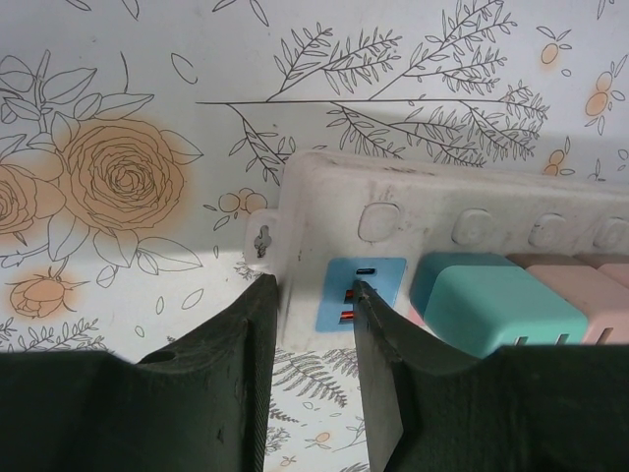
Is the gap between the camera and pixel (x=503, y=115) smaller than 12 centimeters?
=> no
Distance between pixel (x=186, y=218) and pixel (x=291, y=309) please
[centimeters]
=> 5.3 centimeters
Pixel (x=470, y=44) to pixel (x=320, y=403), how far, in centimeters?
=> 19.4 centimeters
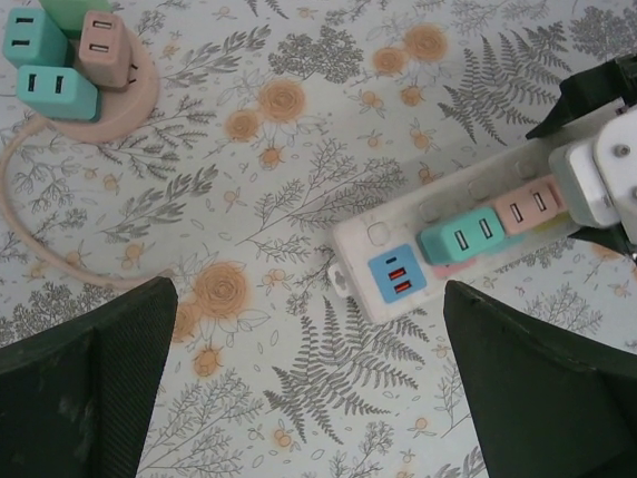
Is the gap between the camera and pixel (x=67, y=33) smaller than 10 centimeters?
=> no
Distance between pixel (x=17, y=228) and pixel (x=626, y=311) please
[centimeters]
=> 50.7 centimeters
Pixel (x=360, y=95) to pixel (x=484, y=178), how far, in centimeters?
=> 13.3 centimeters
